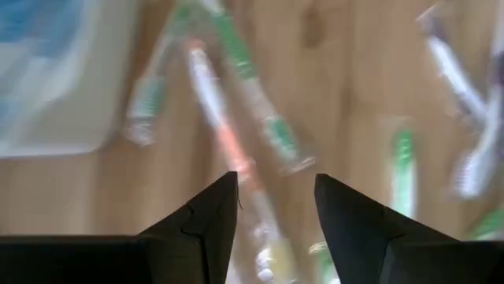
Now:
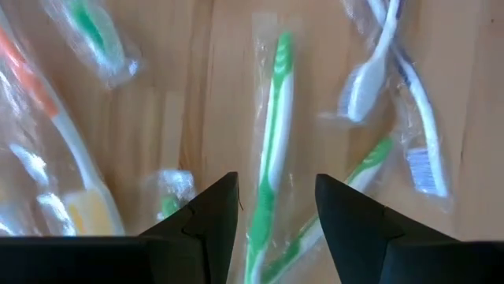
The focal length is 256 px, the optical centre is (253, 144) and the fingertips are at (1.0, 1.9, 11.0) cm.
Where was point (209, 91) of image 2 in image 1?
[353, 176]
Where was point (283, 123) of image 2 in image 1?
[410, 196]
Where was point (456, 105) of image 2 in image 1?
out of view
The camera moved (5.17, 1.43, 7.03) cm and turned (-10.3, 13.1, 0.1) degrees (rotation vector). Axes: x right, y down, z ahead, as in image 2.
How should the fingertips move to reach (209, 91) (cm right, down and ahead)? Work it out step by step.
In image 1: (353, 176)
Lens distortion: small
With the camera's turn undone = (353, 176) rotated by (10.3, -13.1, -0.1) degrees = (290, 129)
Disparity in x = 290 - 209 = 81 px
Pixels from centre = 290 - 253 = 37 px
Depth = (focal length · move right - pixels from centre · move ahead) / disparity = (256 · 5.17 - 37 · 7.03) / 81 = (1323.52 - 260.11) / 81 = 1063.41 / 81 = 13.1 cm
Right of the camera = (x - centre x) · depth / focal length = (209 - 253) · 13.1 / 256 = -2.3 cm
Down from the camera = (y - centre y) · depth / focal length = (91 - 144) · 13.1 / 256 = -2.7 cm
From the fingertips = (right, down, depth) - fingertips = (-2.3, -2.7, 13.1) - (1.0, 1.9, 11.0) = (-3.3, -4.6, 2.1) cm
Between the fingers? no
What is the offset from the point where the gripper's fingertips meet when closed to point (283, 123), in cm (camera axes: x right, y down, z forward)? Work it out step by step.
In image 1: (410, 196)
Lens distortion: small
With the camera's turn undone = (410, 196) rotated by (10.3, -13.1, -0.1) degrees = (336, 146)
Disparity in x = 336 - 283 = 53 px
Pixels from centre = 336 - 253 = 83 px
Depth = (focal length · move right - pixels from centre · move ahead) / disparity = (256 · 5.17 - 83 · 7.03) / 53 = (1323.52 - 583.49) / 53 = 740.03 / 53 = 14.0 cm
Right of the camera = (x - centre x) · depth / focal length = (283 - 253) · 14.0 / 256 = 1.6 cm
Down from the camera = (y - centre y) · depth / focal length = (123 - 144) · 14.0 / 256 = -1.1 cm
From the fingertips = (right, down, depth) - fingertips = (1.6, -1.1, 14.0) - (1.0, 1.9, 11.0) = (0.6, -3.0, 3.0) cm
Between the fingers? no
